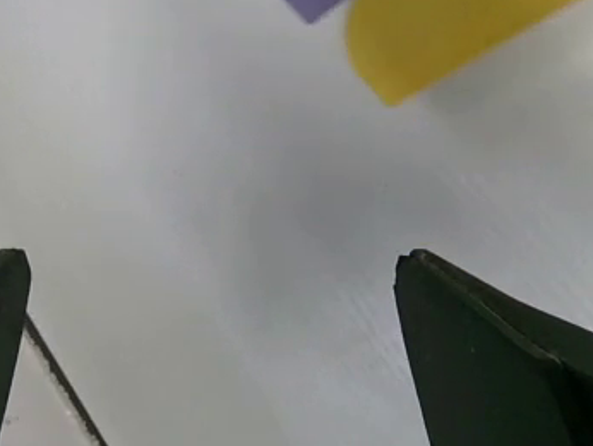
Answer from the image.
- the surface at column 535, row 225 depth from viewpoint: 10.0 inches
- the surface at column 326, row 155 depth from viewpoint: 11.0 inches
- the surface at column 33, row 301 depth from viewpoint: 13.7 inches
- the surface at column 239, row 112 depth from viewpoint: 11.4 inches
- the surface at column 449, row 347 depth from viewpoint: 4.8 inches
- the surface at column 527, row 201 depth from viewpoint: 10.0 inches
